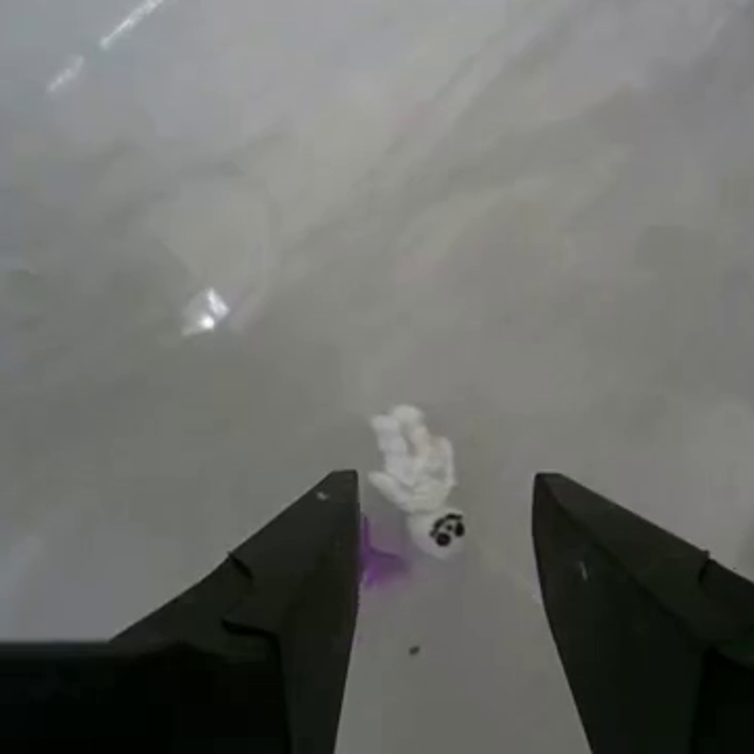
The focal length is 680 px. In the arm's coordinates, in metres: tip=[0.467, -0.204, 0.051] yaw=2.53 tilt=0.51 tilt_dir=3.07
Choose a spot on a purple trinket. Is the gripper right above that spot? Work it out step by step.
Purple trinket: pixel (380, 556)
Going straight down, the gripper lands at: (337, 449)
Offset right in the picture ≈ 0.010 m
Offset up in the picture ≈ -0.027 m
Picture right, in the arm's axes = (cos(yaw), sin(yaw)) = (cos(2.53), sin(2.53)) = (-0.819, 0.574)
Picture up, in the arm's axes = (-sin(yaw), cos(yaw)) = (-0.574, -0.819)
Move = offset right · picture right + offset up · picture up = 0.010 · (-0.819, 0.574) + (-0.027) · (-0.574, -0.819) = (0.007, 0.028) m
Target = tip + move = (0.467, -0.204) + (0.007, 0.028) = (0.474, -0.176) m
Length of the move = √(0.007² + 0.028²) = 0.029 m
Lined up (within 0.02 m)? 0.029 ≥ 0.02, so no
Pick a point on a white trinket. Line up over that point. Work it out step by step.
White trinket: pixel (415, 466)
Going straight down, the gripper lands at: (337, 449)
Offset right in the picture ≈ 0.020 m
Offset up in the picture ≈ -0.006 m
Picture right, in the arm's axes = (cos(yaw), sin(yaw)) = (cos(2.53), sin(2.53)) = (-0.819, 0.574)
Picture up, in the arm's axes = (-sin(yaw), cos(yaw)) = (-0.574, -0.819)
Move = offset right · picture right + offset up · picture up = 0.020 · (-0.819, 0.574) + (-0.006) · (-0.574, -0.819) = (-0.013, 0.016) m
Target = tip + move = (0.467, -0.204) + (-0.013, 0.016) = (0.454, -0.188) m
Length of the move = √((-0.013)² + 0.016²) = 0.021 m
Already lined up (within 0.02 m)? 0.021 ≥ 0.02, so no
